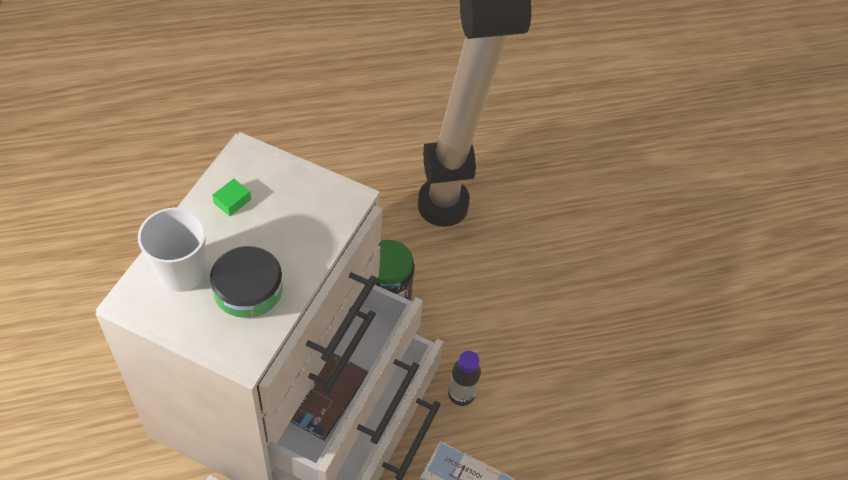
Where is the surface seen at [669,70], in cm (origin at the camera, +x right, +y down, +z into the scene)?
(49.6, -34.2, 196.6)

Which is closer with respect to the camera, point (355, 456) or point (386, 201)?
point (355, 456)

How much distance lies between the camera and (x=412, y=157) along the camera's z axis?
1.795 m

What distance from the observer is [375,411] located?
1.493 m

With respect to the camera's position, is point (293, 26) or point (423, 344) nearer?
point (423, 344)

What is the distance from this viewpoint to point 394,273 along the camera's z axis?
4.915 feet

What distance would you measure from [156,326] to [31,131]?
796 millimetres

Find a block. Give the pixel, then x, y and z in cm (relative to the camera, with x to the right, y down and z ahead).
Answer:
(231, 197), at (-24.5, -5.4, 124.0)

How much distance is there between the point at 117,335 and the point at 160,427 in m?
0.263

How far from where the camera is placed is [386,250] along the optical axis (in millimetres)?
1521

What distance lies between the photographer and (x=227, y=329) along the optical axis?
3.786 ft

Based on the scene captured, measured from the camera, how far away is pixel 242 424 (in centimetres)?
121.9

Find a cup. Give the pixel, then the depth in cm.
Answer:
[174, 243], 118.6 cm

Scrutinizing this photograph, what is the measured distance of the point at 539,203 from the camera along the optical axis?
1.754 m

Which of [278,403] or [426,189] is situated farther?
[426,189]

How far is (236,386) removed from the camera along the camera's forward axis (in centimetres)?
112.6

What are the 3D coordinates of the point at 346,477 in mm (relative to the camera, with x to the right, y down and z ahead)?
(-114, 349, 1431)

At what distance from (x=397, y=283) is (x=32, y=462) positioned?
0.597 m

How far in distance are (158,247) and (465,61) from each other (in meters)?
0.473
